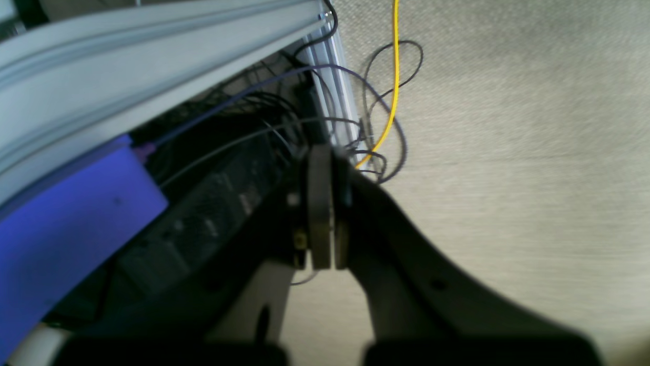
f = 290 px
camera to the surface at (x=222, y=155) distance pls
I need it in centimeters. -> 50.8 cm.
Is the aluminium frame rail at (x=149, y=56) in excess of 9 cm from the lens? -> Yes.
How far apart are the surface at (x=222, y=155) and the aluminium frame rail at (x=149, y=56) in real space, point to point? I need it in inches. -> 13.3 in.
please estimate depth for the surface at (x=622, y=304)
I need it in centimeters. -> 77.3 cm.
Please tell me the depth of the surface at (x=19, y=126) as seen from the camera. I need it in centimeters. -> 12.6 cm.
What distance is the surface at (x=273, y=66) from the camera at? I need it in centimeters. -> 58.5 cm.
